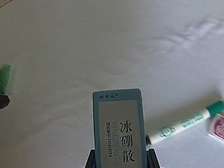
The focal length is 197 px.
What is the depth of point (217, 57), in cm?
26.9
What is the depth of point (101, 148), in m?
0.109
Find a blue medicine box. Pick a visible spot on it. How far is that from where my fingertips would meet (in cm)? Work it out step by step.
Where the fingertips would meet: at (121, 163), depth ≈ 12.9 cm
Blue medicine box: at (122, 154), depth ≈ 10.9 cm
Ahead = object depth - fingertip depth = 10.9 - 12.9 = -2.0 cm
Right of the fingertips ≈ 0.0 cm
Down from the fingertips ≈ -1.1 cm
Total distance = √(ahead² + right² + down²) = √((-2.0)² + 0.0² + (-1.1)²) = 2.3 cm
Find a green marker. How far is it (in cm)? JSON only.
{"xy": [186, 121], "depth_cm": 22.3}
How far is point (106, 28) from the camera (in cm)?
31.5
